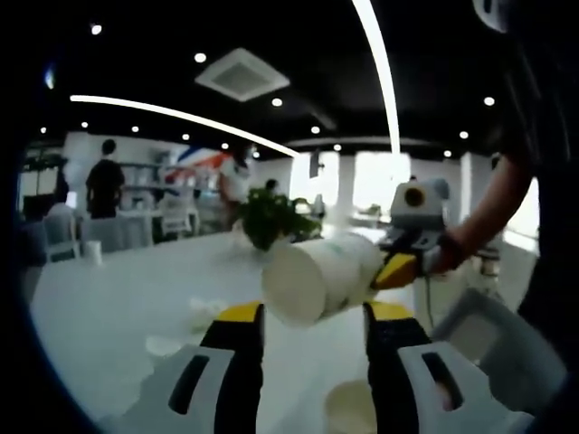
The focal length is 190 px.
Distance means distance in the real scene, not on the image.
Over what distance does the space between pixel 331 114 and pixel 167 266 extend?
4.085 metres

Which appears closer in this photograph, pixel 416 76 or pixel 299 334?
pixel 299 334

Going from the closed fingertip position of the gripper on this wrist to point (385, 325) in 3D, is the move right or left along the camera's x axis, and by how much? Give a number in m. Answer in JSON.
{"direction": "right", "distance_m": 0.037}

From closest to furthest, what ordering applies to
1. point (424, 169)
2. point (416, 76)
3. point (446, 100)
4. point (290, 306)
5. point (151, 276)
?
point (290, 306) → point (151, 276) → point (416, 76) → point (446, 100) → point (424, 169)

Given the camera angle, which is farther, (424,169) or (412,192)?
(424,169)

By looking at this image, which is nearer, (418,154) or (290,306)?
(290,306)

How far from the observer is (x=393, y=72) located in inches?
74.50

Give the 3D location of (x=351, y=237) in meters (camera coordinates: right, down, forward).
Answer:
(0.036, 0.013, 0.161)

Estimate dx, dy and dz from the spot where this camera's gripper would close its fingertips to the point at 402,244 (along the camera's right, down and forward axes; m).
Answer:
(0.114, -0.024, 0.088)

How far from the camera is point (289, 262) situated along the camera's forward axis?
0.374 feet

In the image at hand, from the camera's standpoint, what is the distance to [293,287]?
11.1 cm

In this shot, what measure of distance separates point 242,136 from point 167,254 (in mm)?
4349

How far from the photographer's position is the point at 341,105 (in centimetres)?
322.0

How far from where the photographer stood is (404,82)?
206.0cm

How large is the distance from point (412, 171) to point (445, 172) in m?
0.988

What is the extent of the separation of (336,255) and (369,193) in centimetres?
542.4

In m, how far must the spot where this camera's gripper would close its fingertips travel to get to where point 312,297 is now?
0.022

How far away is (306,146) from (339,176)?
140.1cm

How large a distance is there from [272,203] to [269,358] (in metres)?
0.585

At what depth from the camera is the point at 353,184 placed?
540.6cm

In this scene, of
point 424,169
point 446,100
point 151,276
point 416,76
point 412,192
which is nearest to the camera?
point 412,192

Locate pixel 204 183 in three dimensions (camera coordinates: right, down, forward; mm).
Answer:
(-2936, -1094, 4731)

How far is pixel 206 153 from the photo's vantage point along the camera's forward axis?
4808 millimetres

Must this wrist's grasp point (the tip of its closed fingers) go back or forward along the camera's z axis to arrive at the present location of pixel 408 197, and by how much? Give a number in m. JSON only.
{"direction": "forward", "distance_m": 0.095}

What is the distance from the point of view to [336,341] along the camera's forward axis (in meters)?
0.331

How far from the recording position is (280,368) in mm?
250

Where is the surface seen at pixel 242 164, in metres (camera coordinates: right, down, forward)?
(-0.607, -0.525, 1.612)
